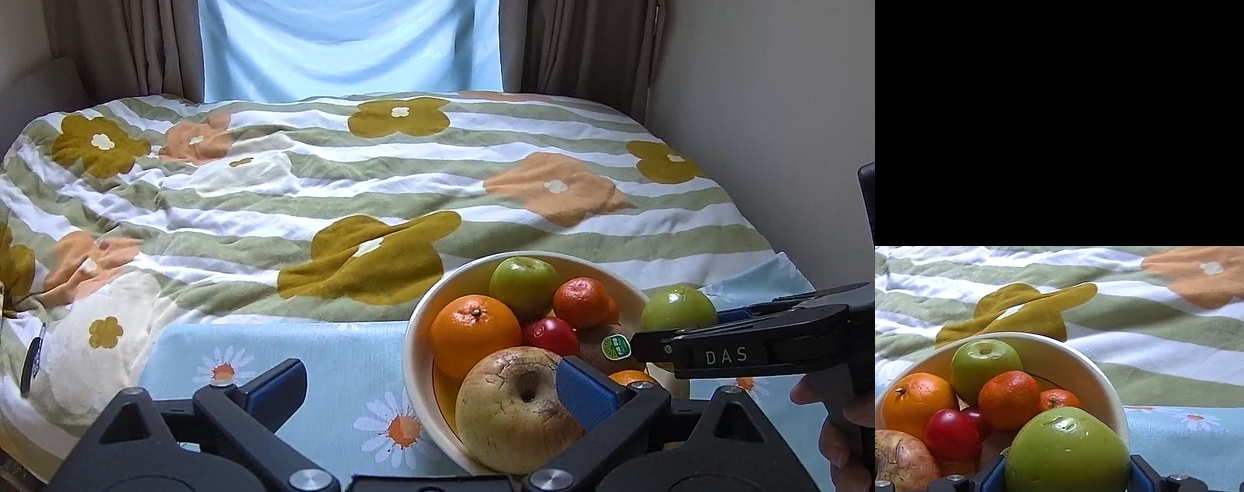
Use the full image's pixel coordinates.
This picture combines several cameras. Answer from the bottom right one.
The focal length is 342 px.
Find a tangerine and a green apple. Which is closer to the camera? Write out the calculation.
Tangerine: at (1010, 399), depth ~ 19.7 cm
Green apple: at (985, 365), depth ~ 22.4 cm
Comparison: 19.7 < 22.4
Answer: tangerine
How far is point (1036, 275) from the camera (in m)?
0.704
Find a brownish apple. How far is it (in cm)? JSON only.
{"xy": [877, 461], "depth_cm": 16.6}
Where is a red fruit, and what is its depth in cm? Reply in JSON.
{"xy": [951, 434], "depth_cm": 19.3}
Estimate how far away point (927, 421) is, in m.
0.213
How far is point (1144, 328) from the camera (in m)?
0.546
